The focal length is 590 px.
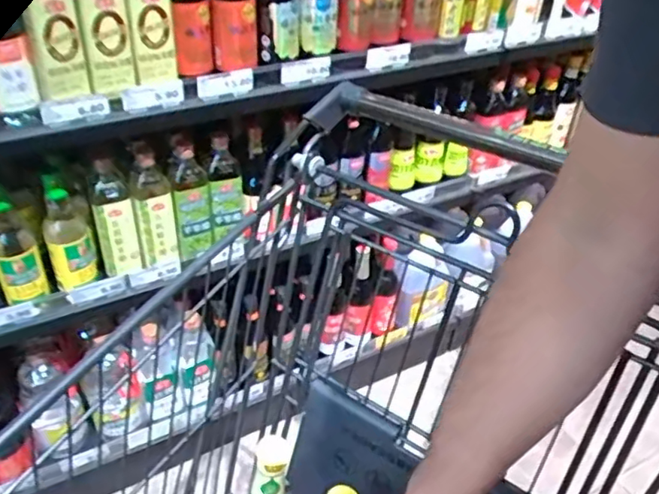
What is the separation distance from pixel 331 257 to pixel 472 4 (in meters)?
0.537

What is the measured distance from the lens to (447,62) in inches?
42.34

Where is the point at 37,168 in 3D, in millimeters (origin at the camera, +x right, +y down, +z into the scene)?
(-425, -114, 836)

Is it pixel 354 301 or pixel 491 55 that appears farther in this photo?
pixel 354 301

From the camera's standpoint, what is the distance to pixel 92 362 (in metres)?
0.457

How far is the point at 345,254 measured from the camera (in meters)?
1.213

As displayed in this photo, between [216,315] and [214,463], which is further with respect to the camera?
[214,463]

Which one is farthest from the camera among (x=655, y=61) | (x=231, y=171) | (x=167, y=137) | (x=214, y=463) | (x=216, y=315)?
(x=214, y=463)

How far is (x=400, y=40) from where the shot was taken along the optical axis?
1017 mm

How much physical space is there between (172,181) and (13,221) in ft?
0.804

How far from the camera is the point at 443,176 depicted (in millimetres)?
1283

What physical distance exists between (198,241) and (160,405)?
1.169 ft

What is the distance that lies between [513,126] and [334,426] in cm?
89.0

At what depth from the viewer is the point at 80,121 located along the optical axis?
30.90 inches

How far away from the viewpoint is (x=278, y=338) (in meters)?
1.229

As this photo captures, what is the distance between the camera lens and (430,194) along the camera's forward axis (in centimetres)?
127.2

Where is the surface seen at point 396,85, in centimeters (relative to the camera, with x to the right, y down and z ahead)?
(11.9, -28.9, 105.7)

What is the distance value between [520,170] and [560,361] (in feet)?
3.496

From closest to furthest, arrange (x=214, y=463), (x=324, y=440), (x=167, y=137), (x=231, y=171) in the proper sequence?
(x=324, y=440)
(x=167, y=137)
(x=231, y=171)
(x=214, y=463)

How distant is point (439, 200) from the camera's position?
1296mm

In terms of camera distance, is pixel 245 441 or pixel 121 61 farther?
pixel 245 441

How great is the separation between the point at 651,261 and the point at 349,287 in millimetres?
952

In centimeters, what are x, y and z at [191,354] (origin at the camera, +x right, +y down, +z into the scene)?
(-26.8, 20.9, 112.3)
